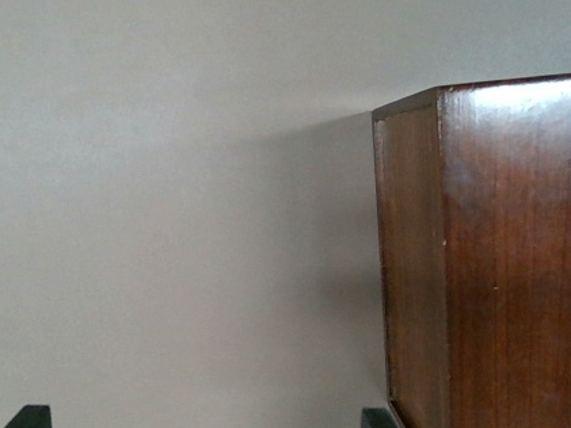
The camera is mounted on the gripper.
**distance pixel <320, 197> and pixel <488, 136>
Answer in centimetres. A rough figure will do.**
24 centimetres

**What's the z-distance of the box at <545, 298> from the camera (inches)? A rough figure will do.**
16 inches

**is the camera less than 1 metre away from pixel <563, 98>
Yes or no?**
yes

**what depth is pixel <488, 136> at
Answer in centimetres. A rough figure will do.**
39 centimetres

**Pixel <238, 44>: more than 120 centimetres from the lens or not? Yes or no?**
no

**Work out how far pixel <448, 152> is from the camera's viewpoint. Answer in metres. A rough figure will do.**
0.39 metres

